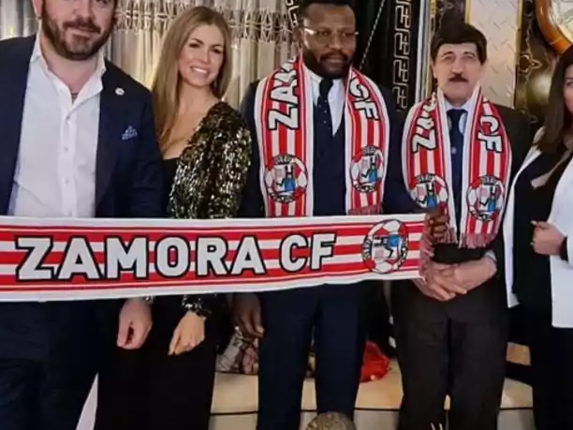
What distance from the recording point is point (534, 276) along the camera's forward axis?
2257 mm

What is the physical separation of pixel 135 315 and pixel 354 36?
1.07 metres

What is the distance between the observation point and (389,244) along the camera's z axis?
2237 millimetres

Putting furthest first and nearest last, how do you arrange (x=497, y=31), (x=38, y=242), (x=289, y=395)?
(x=497, y=31) > (x=289, y=395) > (x=38, y=242)

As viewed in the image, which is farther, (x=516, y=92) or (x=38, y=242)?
(x=516, y=92)

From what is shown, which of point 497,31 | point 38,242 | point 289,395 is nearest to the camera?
point 38,242

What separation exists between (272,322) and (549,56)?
7.77 ft

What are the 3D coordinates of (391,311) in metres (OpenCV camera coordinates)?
(0.36, 0.33, 2.51)

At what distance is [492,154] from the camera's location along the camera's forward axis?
2.28m

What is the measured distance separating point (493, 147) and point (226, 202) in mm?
864

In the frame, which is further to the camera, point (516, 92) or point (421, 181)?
point (516, 92)

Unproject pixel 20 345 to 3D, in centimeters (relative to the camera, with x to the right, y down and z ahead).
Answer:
(-69, 34, 200)

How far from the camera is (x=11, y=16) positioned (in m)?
3.66

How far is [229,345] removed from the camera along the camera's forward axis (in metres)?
3.01

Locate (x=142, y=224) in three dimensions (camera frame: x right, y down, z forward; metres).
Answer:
(-0.38, 0.02, 2.03)

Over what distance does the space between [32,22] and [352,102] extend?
6.99 feet

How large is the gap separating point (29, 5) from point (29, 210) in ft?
6.62

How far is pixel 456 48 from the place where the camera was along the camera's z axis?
2238mm

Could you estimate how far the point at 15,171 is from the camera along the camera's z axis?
6.37 ft

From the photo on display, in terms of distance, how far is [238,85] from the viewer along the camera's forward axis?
12.4 ft

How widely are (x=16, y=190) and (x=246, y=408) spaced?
1194mm

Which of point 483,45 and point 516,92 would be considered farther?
point 516,92

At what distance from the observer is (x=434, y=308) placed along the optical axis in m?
2.32
